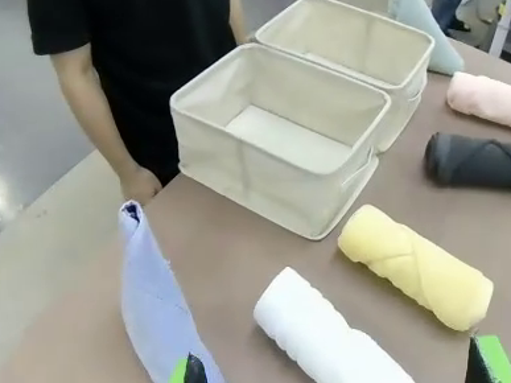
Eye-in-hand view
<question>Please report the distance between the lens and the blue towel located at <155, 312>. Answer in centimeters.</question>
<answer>49.4 centimeters</answer>
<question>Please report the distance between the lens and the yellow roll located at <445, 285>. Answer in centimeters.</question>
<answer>59.5 centimeters</answer>
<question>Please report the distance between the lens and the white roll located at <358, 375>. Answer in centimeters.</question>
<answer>51.3 centimeters</answer>
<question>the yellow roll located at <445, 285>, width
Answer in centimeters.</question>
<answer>7.6 centimeters</answer>
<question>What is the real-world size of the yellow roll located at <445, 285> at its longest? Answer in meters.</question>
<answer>0.222 meters</answer>
